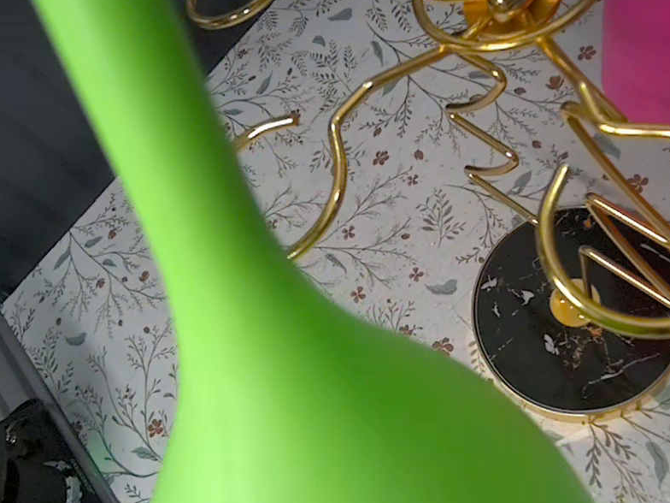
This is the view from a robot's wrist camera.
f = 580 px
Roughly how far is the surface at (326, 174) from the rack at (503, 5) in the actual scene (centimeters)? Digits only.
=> 41.0
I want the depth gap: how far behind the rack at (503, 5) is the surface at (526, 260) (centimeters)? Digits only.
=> 25.2
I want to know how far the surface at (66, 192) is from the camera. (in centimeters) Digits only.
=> 76.0
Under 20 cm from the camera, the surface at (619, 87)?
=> no
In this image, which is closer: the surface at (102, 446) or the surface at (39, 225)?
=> surface at (102, 446)
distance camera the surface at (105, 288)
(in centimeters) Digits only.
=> 64.5
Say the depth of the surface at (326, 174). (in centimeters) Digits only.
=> 58.6
